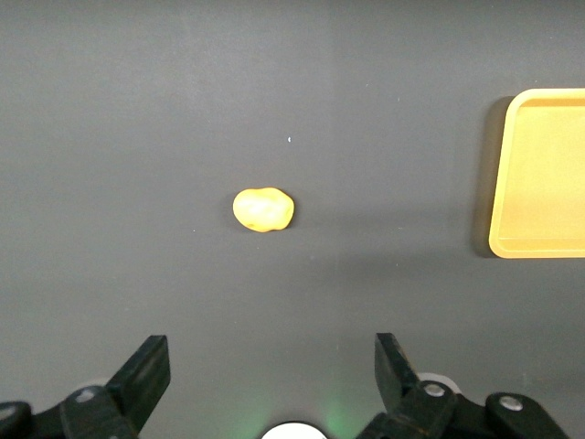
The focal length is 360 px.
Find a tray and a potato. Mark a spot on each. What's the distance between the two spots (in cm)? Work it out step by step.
Tray: pixel (539, 174), depth ≈ 57.0 cm
Potato: pixel (263, 208), depth ≈ 52.9 cm
Difference in the image plane ≈ 44.8 cm
Depth difference = 57.0 - 52.9 = 4.1 cm
Straight-line distance = sqrt(difference in the image plane^2 + depth difference^2) = sqrt(44.8^2 + 4.1^2) = 45.0 cm
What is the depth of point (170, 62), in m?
0.53
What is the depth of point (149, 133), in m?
0.56
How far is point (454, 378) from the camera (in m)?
0.67
